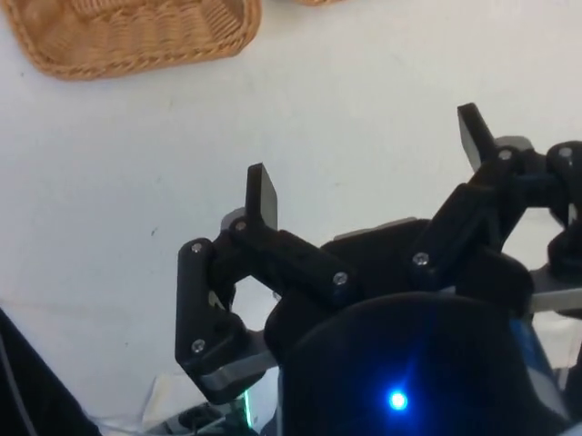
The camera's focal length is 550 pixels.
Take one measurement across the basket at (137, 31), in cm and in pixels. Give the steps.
Physical span ≈ 18.3 cm
Edge pixels: (17, 39), (251, 39)
Span in pixels = 251 - 17 = 234 px
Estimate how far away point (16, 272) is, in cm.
67.3
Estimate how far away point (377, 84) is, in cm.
56.8
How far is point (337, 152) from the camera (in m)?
0.614
